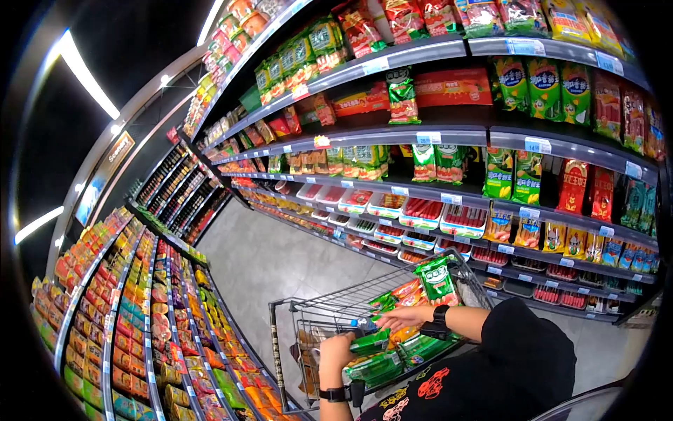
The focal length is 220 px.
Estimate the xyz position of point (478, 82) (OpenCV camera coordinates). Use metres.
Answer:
(0.412, -0.392, 0.481)

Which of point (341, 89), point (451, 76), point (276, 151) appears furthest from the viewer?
point (276, 151)

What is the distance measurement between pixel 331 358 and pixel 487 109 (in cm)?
83.1

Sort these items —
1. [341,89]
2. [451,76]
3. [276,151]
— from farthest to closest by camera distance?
[276,151] → [341,89] → [451,76]

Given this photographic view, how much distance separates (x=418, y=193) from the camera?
836mm

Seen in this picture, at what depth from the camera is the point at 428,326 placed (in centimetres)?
43.9

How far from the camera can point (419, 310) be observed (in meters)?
0.50

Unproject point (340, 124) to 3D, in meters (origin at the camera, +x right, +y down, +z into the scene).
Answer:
(-0.017, -0.408, 0.983)

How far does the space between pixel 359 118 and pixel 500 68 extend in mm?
656

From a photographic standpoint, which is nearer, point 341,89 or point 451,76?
point 451,76

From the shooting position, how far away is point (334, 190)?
1.59 m

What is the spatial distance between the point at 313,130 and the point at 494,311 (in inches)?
44.27

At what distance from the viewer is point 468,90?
52.0 cm

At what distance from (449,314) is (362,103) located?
85.5cm

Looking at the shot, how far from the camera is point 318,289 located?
1.84 meters

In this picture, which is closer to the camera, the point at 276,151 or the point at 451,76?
the point at 451,76

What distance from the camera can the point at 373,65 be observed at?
1.580 feet

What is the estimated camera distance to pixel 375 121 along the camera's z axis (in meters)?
0.91

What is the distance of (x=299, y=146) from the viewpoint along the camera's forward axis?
109.9cm

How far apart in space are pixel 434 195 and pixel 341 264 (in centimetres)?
137.8

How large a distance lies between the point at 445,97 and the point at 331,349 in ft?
2.67

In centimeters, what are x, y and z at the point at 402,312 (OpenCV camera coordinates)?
(15.7, 27.8, 52.6)
